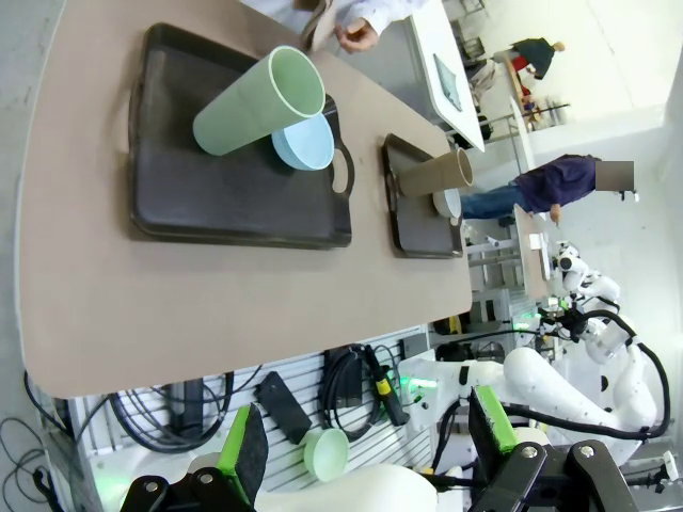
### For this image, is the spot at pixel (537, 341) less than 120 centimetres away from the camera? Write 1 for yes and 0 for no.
0

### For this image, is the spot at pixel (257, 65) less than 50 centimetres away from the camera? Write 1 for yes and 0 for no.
1

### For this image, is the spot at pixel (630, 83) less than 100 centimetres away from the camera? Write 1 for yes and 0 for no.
0

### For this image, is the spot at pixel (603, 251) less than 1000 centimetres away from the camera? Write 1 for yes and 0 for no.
1

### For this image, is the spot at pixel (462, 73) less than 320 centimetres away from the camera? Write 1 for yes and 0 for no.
1

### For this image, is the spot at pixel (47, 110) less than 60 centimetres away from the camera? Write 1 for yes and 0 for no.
1

